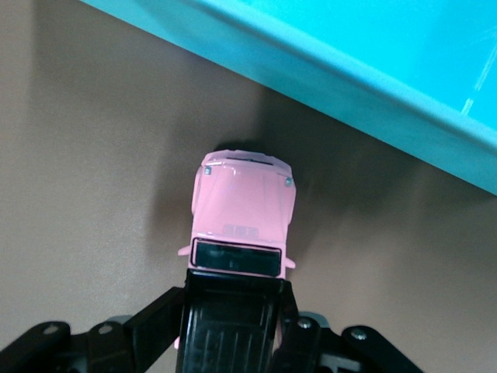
If the turquoise bin at (401,70) were slid straight up to the top edge of the photo, would it still be in the right half? Answer: yes
Sharing only one half of the picture, right or left, which half would mostly leave out the turquoise bin at (401,70)? Answer: left
